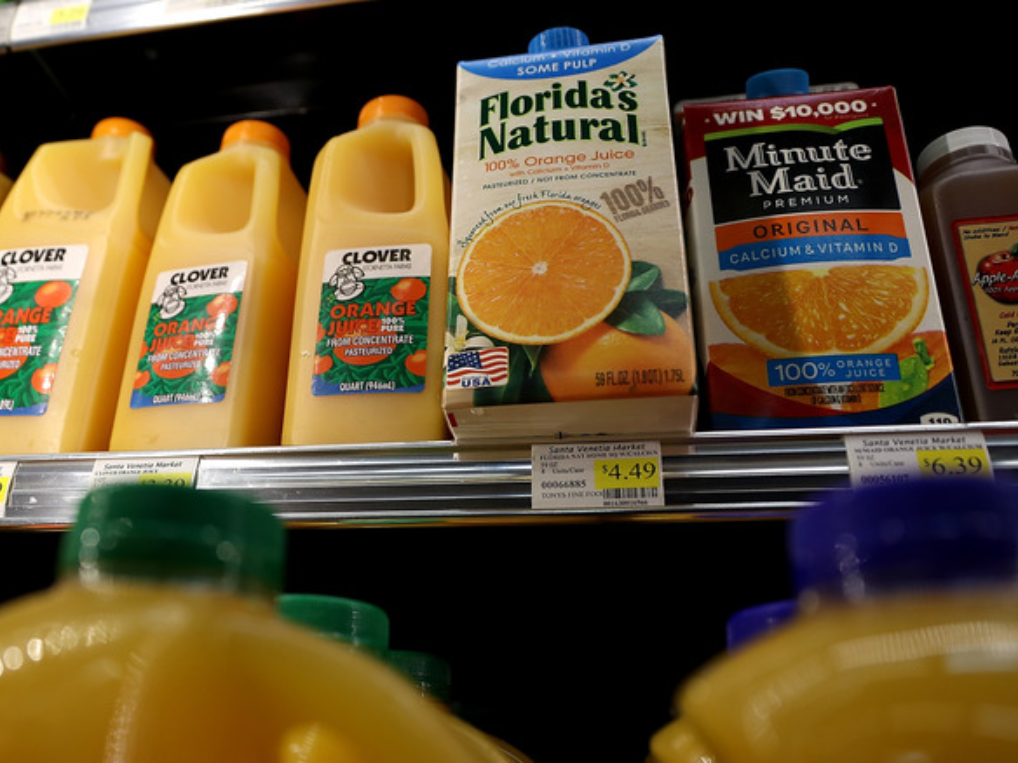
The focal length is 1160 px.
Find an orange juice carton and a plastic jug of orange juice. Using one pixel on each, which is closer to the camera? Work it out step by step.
Orange juice carton: pixel (569, 248), depth ≈ 61.8 cm
Plastic jug of orange juice: pixel (372, 284), depth ≈ 73.3 cm
Compare the depths: 61.8 < 73.3
Closer to the camera: orange juice carton
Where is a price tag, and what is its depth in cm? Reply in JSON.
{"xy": [916, 457], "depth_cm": 57.3}
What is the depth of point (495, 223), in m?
0.640
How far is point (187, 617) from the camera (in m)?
0.395
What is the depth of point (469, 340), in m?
0.601
